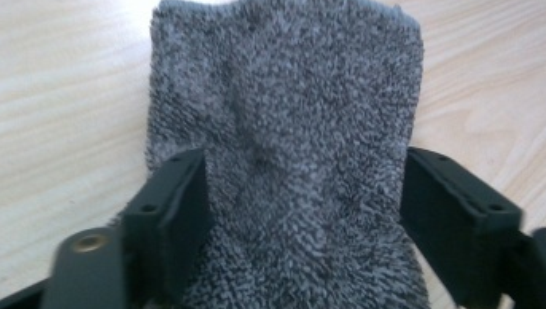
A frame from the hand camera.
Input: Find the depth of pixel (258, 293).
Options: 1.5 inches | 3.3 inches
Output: 3.3 inches
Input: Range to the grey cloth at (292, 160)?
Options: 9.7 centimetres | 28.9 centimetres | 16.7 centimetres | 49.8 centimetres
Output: 9.7 centimetres
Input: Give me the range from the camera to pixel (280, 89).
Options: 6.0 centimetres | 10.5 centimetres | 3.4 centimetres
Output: 10.5 centimetres
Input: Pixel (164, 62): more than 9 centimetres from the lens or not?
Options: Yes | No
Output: Yes
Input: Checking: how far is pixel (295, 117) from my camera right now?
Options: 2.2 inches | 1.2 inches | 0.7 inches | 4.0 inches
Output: 4.0 inches
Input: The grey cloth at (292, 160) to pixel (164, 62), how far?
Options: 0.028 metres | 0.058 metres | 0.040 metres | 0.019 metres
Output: 0.058 metres
